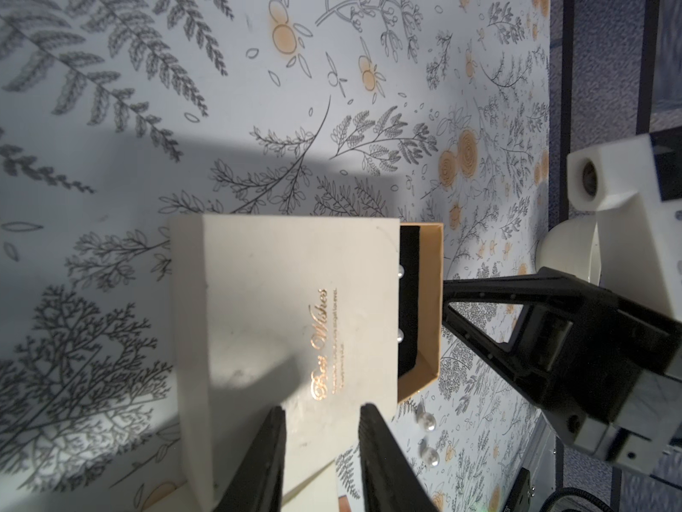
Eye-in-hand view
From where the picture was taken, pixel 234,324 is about 81 millimeters away.
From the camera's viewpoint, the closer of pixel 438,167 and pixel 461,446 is pixel 438,167.
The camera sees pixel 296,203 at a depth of 138 millimeters.
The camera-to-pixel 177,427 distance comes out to 105 millimeters.
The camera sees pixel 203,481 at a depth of 88 millimeters.
